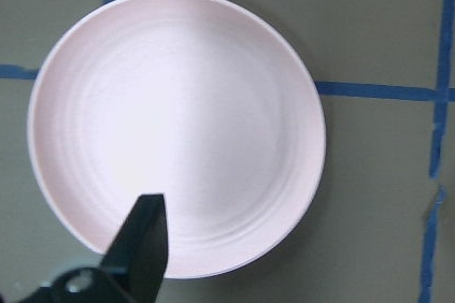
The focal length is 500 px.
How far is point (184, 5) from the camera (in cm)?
33.6
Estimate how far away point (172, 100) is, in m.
0.357
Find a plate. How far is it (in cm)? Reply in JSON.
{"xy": [171, 94], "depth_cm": 35.6}
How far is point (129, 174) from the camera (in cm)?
36.1
